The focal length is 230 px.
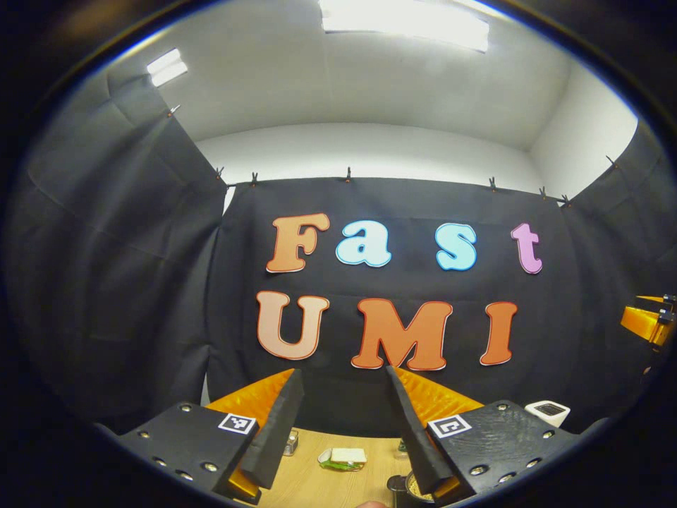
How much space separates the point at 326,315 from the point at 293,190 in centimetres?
75.3

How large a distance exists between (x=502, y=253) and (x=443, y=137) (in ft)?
5.591

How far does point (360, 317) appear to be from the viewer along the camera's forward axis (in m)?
0.768

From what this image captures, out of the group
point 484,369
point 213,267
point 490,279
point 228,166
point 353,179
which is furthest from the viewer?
point 228,166

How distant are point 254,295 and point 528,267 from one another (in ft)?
3.895

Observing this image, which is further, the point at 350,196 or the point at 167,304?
the point at 350,196

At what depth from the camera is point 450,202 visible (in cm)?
93.1

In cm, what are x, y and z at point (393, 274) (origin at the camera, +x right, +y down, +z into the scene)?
(20.6, 8.9, 82.1)

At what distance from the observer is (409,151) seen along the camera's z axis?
1715 millimetres

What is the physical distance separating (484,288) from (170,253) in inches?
49.06

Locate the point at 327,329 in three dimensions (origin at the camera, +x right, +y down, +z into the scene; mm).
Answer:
(-41, 309, 769)

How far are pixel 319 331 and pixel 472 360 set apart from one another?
57.7 centimetres

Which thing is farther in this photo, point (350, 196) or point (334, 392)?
point (350, 196)

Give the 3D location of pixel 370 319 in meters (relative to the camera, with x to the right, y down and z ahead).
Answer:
(0.113, 0.265, 0.754)

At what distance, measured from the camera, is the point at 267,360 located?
2.479ft

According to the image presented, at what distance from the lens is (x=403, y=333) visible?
28.04 inches

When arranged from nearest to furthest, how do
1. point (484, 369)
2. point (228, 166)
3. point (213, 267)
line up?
point (484, 369)
point (213, 267)
point (228, 166)

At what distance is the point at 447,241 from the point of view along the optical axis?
838 mm

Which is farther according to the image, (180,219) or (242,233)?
(242,233)

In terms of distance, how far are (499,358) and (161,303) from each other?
127.1cm

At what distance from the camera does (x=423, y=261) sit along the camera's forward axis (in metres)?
0.822

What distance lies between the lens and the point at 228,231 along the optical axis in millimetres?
1014

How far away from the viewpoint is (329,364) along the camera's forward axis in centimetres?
71.3
